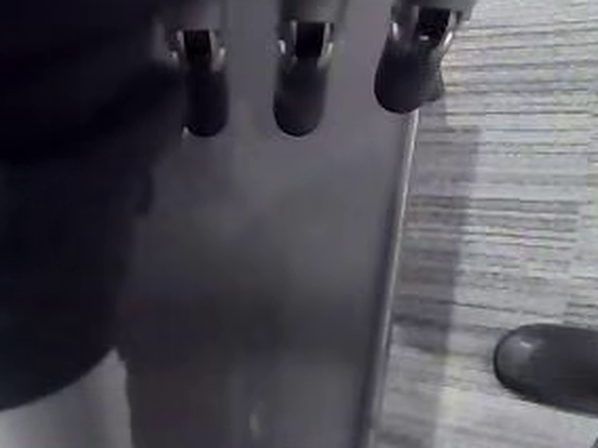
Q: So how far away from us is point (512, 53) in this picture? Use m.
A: 0.660 m
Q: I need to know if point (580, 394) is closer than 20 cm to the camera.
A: no
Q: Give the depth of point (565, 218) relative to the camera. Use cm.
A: 61.6 cm
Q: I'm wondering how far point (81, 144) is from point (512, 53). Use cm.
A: 65.5 cm
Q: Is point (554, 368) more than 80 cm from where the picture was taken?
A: no
